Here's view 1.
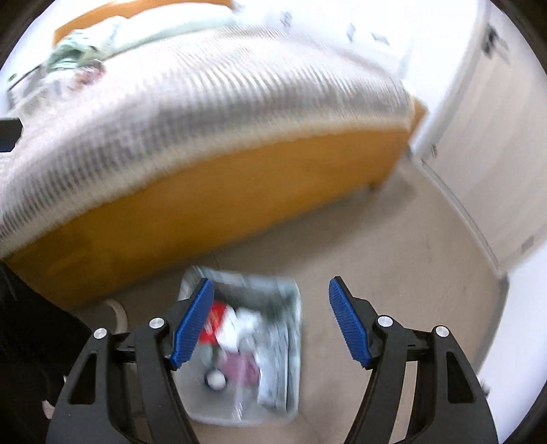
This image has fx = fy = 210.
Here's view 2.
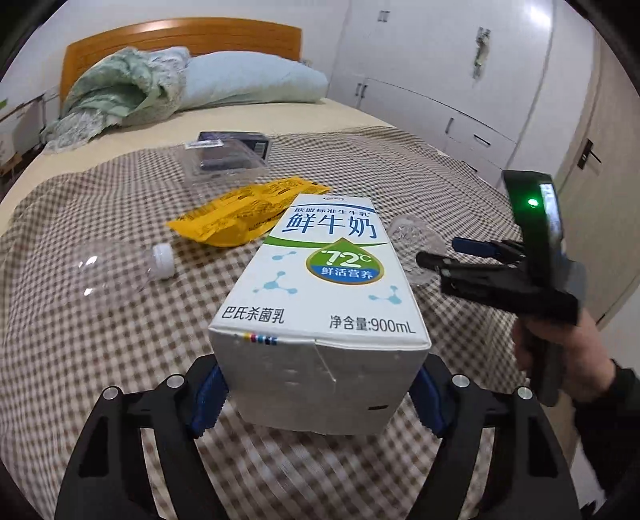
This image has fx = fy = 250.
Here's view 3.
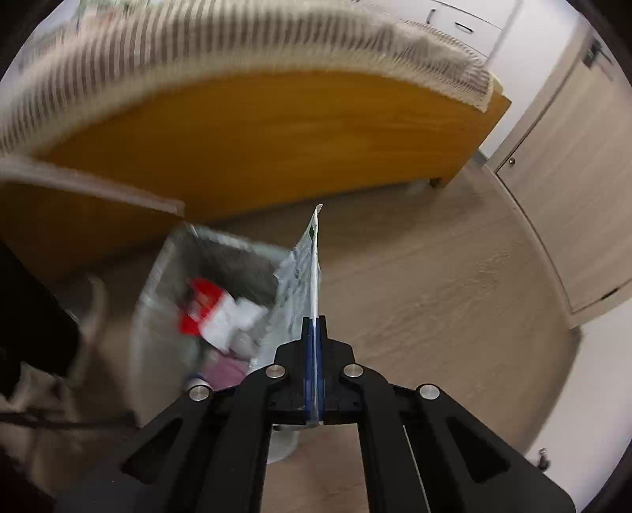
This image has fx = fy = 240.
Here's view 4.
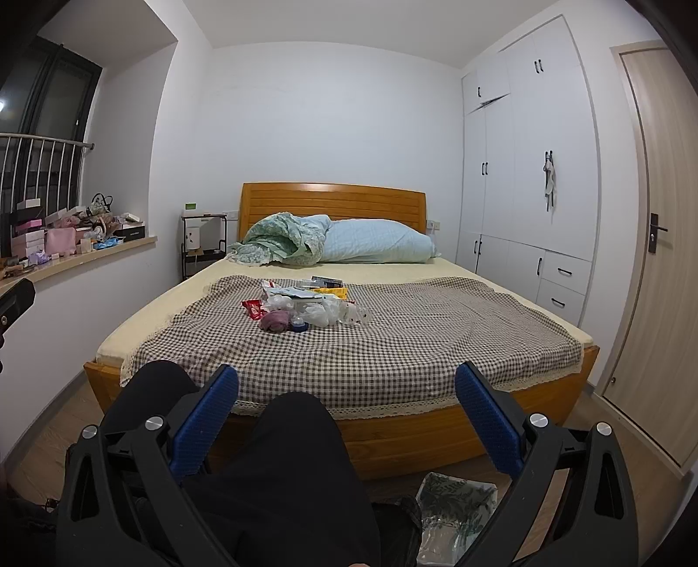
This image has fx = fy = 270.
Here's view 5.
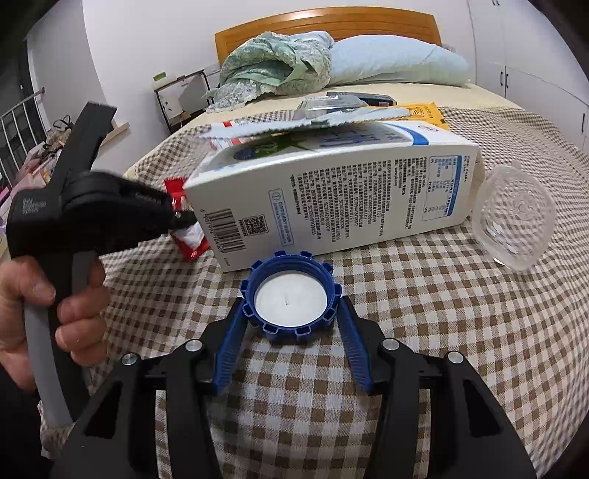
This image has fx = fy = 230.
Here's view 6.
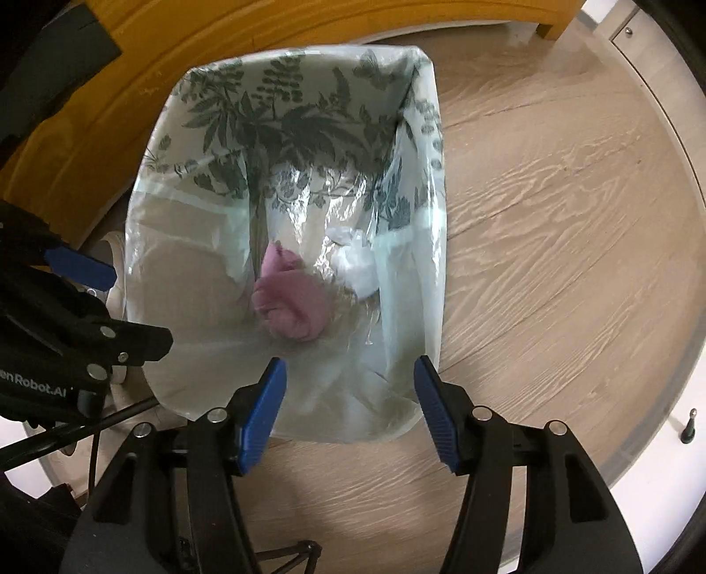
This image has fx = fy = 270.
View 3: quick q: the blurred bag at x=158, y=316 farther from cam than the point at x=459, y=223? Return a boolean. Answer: false
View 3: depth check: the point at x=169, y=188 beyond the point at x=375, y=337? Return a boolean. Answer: false
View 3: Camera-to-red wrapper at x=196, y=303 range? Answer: That's 11.3 inches.
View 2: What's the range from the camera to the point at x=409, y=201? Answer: It's about 17.8 inches away.
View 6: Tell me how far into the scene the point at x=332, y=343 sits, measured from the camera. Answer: Roughly 9.7 inches from the viewpoint.
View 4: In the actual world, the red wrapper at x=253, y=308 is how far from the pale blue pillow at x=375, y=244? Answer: About 44.8 inches apart.
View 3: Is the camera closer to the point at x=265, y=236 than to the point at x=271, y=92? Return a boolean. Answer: false
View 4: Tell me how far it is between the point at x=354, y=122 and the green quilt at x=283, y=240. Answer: It comes to 59.6 inches.
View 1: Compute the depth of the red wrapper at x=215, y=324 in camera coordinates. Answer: About 14.5 inches.
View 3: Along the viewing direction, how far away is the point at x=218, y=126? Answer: Looks like 9.1 inches.
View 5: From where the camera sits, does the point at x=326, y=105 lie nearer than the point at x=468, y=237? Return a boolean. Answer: false
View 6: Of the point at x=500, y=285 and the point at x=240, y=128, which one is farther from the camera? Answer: the point at x=500, y=285
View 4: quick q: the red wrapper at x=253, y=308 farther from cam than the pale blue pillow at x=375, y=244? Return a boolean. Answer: false
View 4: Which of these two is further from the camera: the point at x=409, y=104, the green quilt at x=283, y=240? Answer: The point at x=409, y=104 sits farther back.
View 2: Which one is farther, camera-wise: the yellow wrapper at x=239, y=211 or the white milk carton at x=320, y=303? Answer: The yellow wrapper.
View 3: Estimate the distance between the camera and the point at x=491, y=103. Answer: That's 13.3 inches.
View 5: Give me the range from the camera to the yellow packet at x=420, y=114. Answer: It's roughly 7.4 inches from the lens.
